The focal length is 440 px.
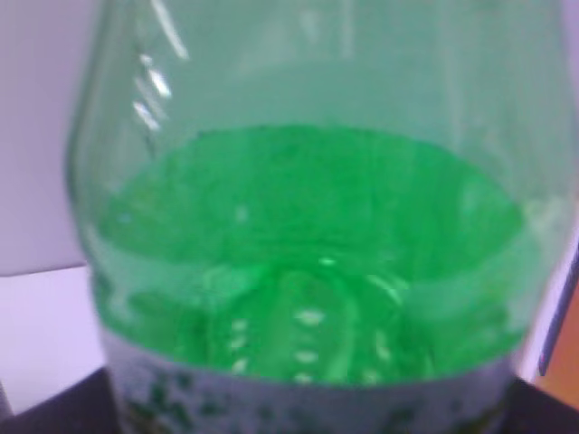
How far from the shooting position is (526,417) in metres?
0.064

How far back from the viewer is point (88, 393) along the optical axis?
7.2 centimetres

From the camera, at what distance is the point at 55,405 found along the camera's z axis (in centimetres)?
6.8

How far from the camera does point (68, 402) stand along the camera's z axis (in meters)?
0.069

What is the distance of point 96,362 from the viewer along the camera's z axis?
8.39 inches

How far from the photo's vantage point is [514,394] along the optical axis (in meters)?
0.071

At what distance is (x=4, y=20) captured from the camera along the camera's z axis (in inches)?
9.57

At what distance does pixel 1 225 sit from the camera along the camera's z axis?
0.277 m

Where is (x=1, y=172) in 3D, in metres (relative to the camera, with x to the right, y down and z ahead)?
(-0.177, -0.019, 0.272)

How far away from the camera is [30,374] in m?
0.203
